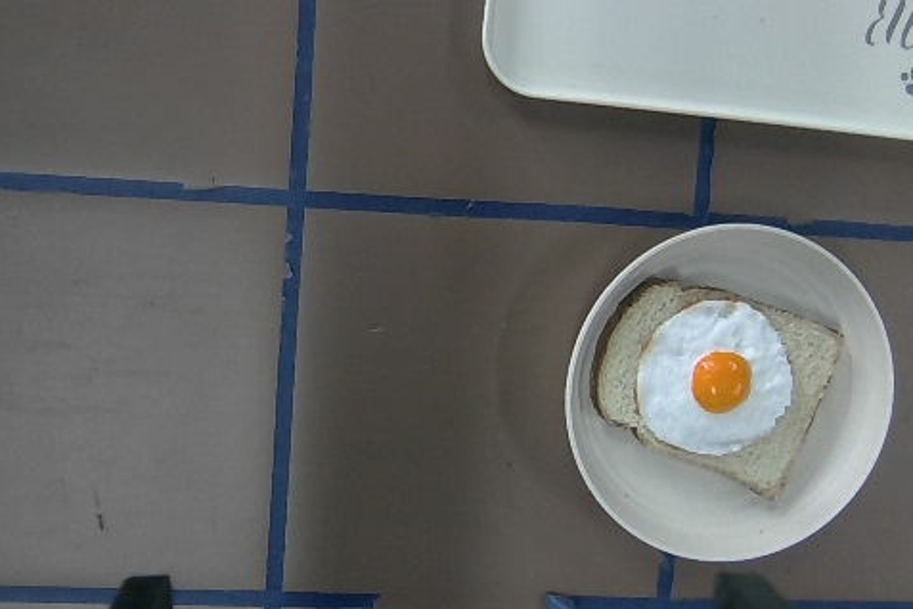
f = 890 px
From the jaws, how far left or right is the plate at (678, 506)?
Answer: right: 17.6 cm
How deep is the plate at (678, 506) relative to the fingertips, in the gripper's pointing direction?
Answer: around 36.6 cm
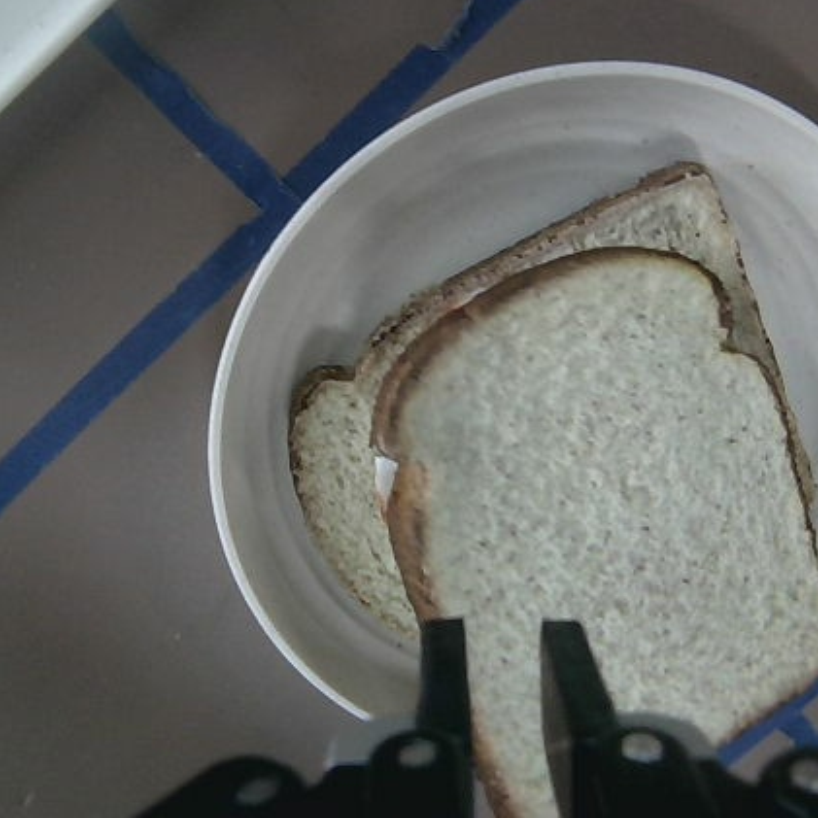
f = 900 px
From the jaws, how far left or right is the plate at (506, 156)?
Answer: right: 0.5 cm
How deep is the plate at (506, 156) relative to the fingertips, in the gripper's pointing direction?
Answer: around 7.3 cm
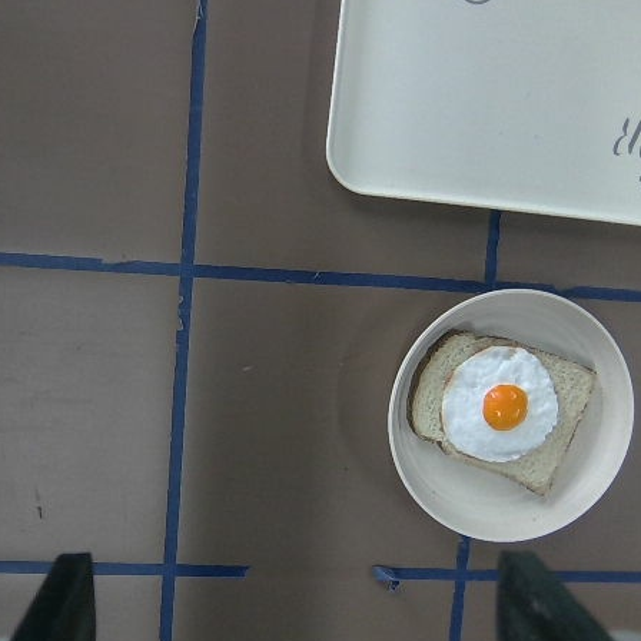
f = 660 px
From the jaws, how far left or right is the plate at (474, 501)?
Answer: right: 17.8 cm
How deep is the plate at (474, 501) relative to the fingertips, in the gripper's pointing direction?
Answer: around 36.5 cm
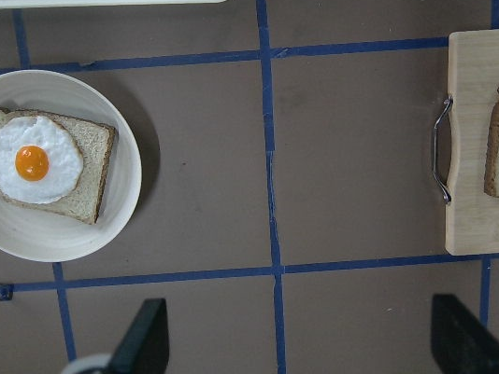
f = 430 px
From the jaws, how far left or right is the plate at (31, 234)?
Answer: left: 26.4 cm
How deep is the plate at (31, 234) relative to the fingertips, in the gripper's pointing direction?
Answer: around 30.1 cm
